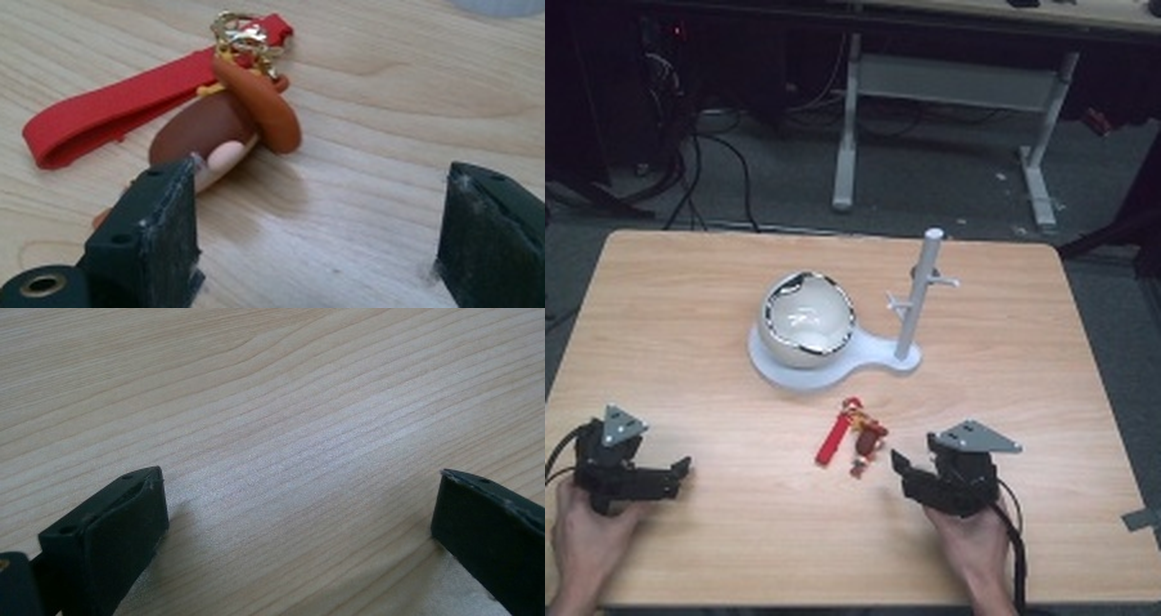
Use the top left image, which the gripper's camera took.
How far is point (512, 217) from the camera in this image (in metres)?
0.080

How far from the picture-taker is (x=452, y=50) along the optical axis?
0.190 m

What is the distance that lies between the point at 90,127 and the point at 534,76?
6.32 inches

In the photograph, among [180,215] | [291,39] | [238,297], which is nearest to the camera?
[180,215]

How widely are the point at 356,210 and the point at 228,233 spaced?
40 mm

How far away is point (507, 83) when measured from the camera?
0.580 feet

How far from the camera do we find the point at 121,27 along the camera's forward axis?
0.221 meters

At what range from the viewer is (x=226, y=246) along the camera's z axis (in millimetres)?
147

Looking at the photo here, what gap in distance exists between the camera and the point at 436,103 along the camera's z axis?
174mm

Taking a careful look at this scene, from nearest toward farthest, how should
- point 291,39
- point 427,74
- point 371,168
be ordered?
point 371,168 < point 427,74 < point 291,39

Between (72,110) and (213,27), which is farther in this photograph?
(213,27)

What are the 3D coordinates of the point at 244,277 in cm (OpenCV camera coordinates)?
(-0.8, 3.6, 14.0)

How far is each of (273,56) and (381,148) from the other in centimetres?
5.4

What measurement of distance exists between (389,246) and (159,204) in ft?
0.269

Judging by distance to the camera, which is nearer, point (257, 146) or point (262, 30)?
point (257, 146)

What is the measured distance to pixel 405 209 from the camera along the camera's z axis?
149 millimetres

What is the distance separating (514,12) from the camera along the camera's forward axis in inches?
7.73

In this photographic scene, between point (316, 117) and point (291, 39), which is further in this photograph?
point (291, 39)

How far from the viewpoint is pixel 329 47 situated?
0.649 ft

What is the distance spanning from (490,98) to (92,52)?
0.531ft

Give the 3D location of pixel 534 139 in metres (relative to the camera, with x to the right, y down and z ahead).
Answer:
(0.088, -0.005, 0.160)

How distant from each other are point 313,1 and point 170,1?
2.61 inches

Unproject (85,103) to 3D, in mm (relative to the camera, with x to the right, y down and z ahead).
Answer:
(-66, -18, 174)
